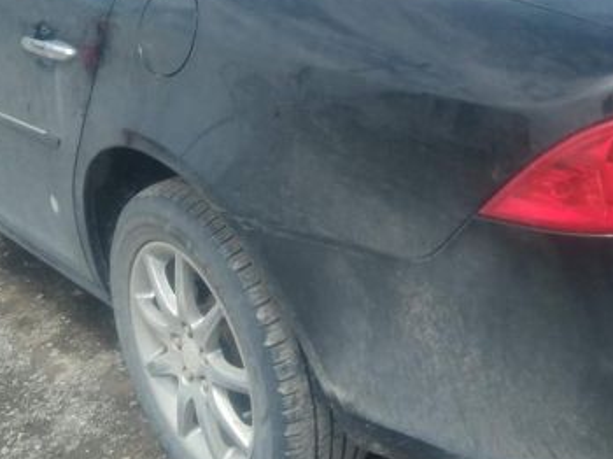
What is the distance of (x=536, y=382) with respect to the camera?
6.19ft

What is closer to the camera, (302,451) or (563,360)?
(563,360)

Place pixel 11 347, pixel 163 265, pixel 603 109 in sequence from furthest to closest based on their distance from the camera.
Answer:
pixel 11 347 → pixel 163 265 → pixel 603 109

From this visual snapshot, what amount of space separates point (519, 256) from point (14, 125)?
1704mm

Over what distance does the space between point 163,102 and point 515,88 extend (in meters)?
0.90

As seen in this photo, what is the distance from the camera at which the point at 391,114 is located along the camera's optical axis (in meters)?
1.98

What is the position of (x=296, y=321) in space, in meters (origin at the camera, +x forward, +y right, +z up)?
(2.28, -0.02, -0.17)

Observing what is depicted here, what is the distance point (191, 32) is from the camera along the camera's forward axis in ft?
7.90

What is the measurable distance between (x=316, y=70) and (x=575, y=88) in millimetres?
525

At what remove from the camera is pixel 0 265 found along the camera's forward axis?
4.12 metres

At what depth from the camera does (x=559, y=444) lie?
6.24 ft

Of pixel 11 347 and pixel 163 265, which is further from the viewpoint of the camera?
pixel 11 347

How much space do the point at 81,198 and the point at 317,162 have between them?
957mm

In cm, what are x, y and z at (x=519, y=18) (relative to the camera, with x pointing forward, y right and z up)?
(189, 34, 33)

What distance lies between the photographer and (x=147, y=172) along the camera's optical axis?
2795 millimetres

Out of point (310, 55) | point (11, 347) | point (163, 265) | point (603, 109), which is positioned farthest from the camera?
point (11, 347)

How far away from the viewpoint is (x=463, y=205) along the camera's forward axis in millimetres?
1892

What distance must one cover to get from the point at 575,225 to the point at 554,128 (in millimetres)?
146

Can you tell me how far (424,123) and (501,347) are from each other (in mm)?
375

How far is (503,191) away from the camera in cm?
184

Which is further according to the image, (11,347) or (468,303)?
(11,347)

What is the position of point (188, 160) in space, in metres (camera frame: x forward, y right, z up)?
(2.42, -0.23, 0.14)

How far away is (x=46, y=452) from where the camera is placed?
3023 mm
